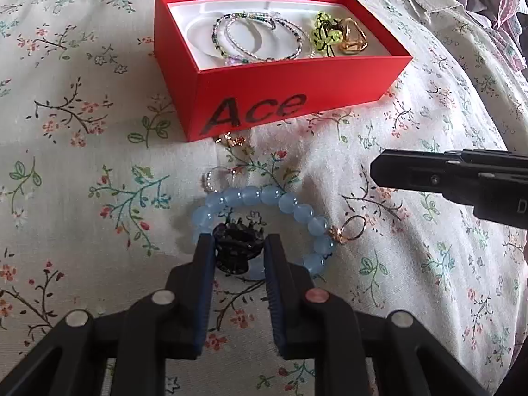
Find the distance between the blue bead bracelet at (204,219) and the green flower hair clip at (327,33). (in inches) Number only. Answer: 6.1
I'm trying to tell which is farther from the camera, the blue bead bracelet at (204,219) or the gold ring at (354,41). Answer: gold ring
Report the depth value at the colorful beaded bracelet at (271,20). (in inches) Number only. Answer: 7.3
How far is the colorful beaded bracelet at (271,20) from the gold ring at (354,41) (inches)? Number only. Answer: 2.6
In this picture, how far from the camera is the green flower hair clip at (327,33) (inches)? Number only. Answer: 7.2
